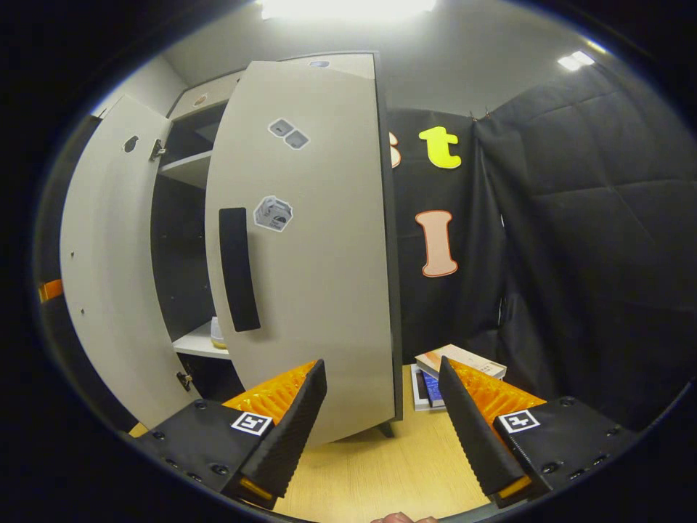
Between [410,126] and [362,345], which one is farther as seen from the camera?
[410,126]

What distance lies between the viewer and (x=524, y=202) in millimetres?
694

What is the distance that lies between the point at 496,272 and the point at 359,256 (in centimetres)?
82.0

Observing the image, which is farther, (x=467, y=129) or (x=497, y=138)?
(x=467, y=129)

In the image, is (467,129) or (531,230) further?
(467,129)

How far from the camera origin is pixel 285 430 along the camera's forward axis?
0.214 ft

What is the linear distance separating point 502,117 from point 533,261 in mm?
802

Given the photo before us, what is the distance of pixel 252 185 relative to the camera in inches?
11.25

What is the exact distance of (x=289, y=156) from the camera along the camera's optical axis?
0.30m

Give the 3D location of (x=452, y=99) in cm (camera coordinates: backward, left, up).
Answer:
(-95.6, -57.0, 112.1)

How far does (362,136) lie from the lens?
0.33 metres

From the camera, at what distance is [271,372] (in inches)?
11.81

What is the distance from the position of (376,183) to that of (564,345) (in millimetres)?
878

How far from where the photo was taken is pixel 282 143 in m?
0.29

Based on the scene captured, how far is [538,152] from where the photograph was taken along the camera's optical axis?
0.56 m

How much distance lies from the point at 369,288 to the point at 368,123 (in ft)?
1.04

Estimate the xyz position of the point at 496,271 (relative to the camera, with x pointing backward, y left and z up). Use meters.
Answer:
(-0.865, -0.648, -0.047)
